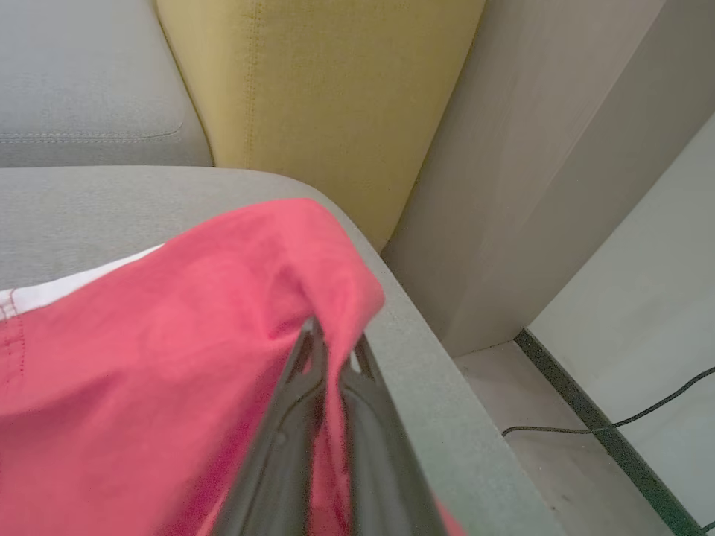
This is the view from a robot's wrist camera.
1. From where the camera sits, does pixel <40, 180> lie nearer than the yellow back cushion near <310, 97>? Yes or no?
Yes
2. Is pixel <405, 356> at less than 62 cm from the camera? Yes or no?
Yes
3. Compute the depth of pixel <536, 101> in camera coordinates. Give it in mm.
Approx. 466 mm
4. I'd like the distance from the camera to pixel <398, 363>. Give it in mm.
Approx. 244 mm
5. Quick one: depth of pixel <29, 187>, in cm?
Approx. 27.2 cm
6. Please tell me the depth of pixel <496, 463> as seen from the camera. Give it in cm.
Approx. 21.1 cm
